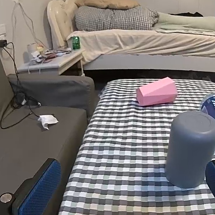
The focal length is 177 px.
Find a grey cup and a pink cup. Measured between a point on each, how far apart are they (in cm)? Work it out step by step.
Grey cup: pixel (189, 149), depth: about 21.1 cm
Pink cup: pixel (157, 95), depth: about 44.3 cm
Difference across the image: about 8.7 cm
Depth difference = 44.3 - 21.1 = 23.2 cm
Total distance = sqrt(difference across the image^2 + depth difference^2) = sqrt(8.7^2 + 23.2^2) = 24.8 cm
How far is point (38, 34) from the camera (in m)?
1.285
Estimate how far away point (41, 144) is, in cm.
63.6
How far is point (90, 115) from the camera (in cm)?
90.9
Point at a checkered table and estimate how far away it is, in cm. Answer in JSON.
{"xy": [128, 204], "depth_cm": 22.6}
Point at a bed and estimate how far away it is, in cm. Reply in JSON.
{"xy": [168, 49], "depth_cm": 145.2}
